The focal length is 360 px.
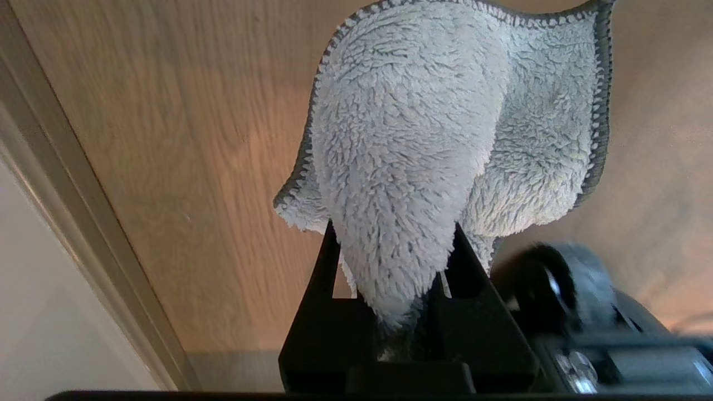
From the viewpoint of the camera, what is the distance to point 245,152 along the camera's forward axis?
40.8cm

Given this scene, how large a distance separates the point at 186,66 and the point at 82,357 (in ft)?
1.172

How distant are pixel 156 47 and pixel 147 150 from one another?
11.6cm

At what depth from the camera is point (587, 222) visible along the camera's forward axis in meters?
0.526

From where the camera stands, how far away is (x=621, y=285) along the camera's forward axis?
0.638 meters

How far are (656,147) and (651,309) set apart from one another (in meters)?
0.424

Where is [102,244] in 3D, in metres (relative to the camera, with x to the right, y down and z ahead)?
(-0.294, 0.045, 0.423)

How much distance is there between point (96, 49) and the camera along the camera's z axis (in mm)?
322

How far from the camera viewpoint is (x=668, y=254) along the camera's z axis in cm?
59.0

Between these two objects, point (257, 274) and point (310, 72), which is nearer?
point (310, 72)

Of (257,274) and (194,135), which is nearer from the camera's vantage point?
(194,135)

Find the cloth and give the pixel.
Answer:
(423, 111)

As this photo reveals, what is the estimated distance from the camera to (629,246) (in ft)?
1.869

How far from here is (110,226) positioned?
1.422 ft

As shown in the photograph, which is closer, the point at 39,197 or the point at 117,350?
the point at 39,197

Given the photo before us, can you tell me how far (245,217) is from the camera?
0.472m

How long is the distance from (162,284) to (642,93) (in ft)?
2.197

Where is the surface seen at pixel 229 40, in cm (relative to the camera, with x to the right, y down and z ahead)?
(-11.4, -15.0, 32.9)
